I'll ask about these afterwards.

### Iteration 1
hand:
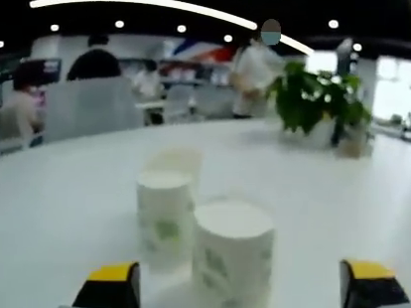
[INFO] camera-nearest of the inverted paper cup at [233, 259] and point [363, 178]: the inverted paper cup at [233, 259]

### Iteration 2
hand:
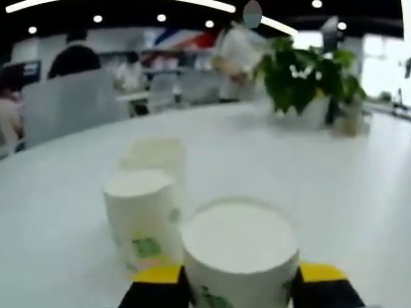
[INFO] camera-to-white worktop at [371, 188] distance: 25.7 cm
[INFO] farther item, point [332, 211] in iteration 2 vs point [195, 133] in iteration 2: point [195, 133] in iteration 2
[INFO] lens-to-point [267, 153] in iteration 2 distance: 41.4 cm

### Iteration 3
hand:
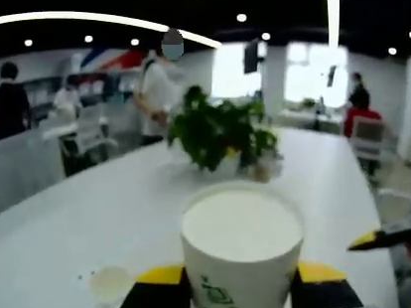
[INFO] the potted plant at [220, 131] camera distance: 62.7 cm
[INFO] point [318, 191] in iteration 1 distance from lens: 34.4 cm

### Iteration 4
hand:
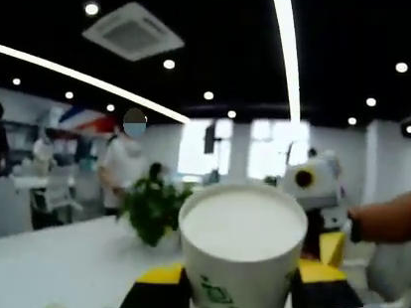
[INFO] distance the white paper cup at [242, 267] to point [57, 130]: 560.5 cm
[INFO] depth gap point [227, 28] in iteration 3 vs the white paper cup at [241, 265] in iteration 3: 452.9 cm
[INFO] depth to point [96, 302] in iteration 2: 12.1 cm

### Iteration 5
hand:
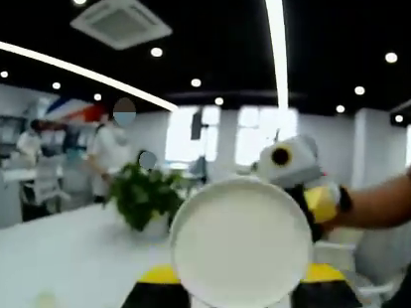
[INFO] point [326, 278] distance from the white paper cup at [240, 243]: 4.3 cm
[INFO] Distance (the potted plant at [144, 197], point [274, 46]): 241.4 cm
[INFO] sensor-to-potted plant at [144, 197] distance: 71.8 cm
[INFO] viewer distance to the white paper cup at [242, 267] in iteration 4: 6.4 cm
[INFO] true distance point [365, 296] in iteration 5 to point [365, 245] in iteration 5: 52.6 cm
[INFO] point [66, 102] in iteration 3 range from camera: 346.1 cm
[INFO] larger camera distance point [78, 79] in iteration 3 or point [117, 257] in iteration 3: point [78, 79] in iteration 3
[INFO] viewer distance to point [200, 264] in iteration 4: 7.3 cm
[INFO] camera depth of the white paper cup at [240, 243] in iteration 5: 7.7 cm
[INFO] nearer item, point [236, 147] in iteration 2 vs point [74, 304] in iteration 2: point [74, 304] in iteration 2
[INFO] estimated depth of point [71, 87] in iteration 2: 72.1 cm
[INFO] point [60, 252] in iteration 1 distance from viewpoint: 18.1 cm
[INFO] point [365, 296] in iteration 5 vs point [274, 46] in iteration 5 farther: point [274, 46] in iteration 5
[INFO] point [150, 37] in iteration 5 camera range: 223.2 cm
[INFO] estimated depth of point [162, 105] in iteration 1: 274.4 cm
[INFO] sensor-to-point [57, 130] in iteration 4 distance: 425.5 cm
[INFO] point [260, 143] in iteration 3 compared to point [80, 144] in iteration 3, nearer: point [260, 143] in iteration 3
